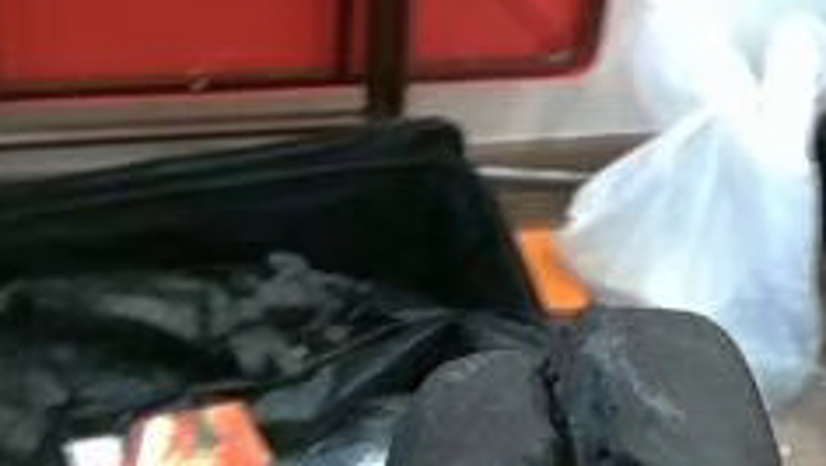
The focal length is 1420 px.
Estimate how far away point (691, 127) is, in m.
1.316
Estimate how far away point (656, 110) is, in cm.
139.5
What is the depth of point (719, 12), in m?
1.479
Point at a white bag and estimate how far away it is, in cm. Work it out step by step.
Location: (701, 218)
Opposite edges: (579, 191), (816, 214)
Size in the image = √((816 - 579)² + (214 - 191)²) = 238 px
Real size ≈ 22.1 cm
Distance from the camera = focal length · real size / size in the image = 1420 · 22.1 / 238 = 131.9 cm
